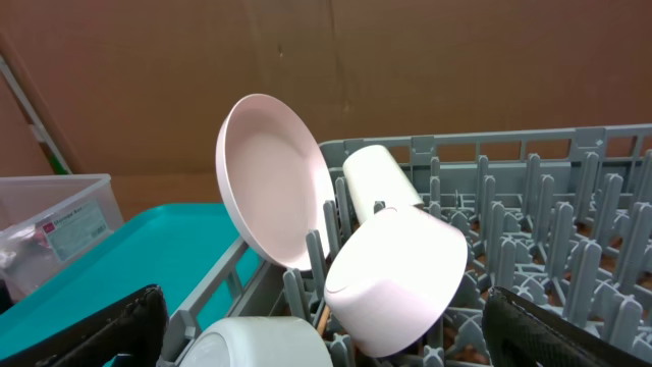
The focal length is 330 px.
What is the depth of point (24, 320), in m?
0.385
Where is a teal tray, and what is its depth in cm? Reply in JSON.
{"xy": [164, 250], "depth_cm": 48.0}
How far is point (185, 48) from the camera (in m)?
0.626
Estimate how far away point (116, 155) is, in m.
0.843
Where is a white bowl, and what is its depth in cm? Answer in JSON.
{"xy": [399, 264], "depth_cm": 20.8}
